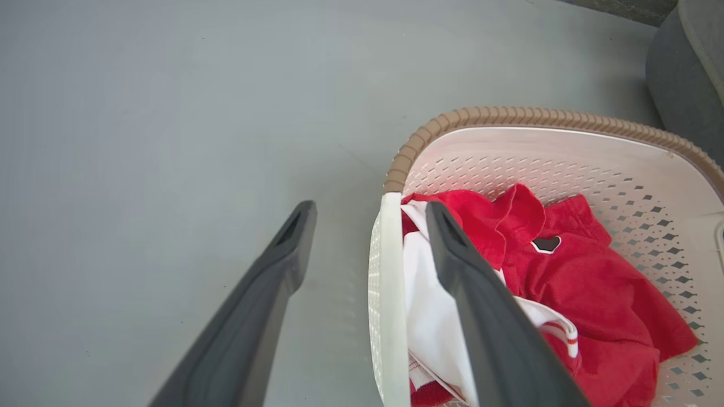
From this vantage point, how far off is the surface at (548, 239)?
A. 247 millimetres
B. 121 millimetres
A. 247 millimetres
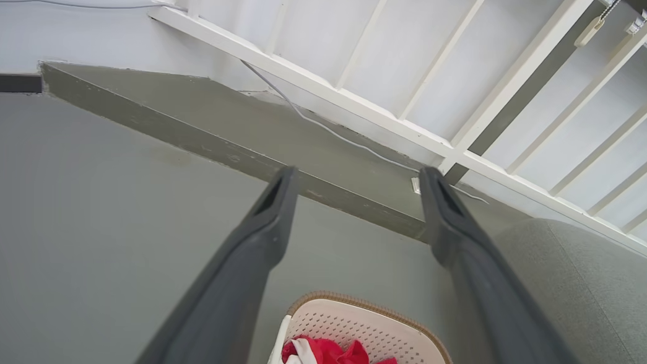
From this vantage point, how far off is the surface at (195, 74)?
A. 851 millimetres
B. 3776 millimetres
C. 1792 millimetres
A. 851 millimetres
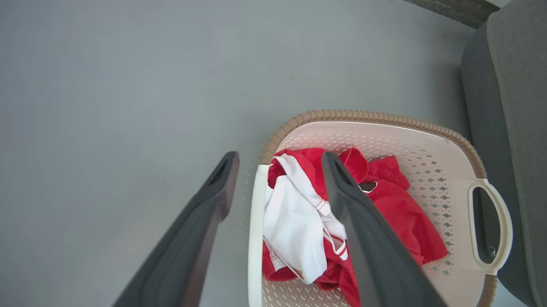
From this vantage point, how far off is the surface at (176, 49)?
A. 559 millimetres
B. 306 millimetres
B. 306 millimetres
